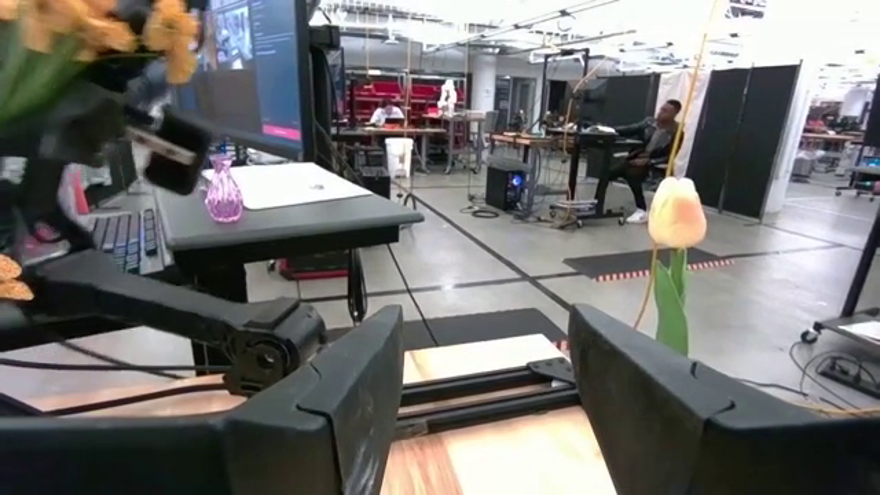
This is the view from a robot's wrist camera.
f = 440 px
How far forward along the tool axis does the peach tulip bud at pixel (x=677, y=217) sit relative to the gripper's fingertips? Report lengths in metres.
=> 0.162
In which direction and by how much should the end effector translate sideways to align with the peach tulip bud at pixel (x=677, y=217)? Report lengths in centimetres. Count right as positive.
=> 13.0
